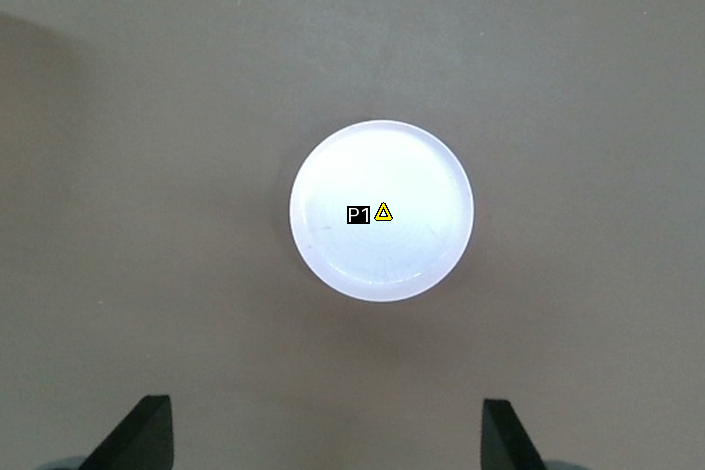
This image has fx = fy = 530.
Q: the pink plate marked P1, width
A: 7.3 inches
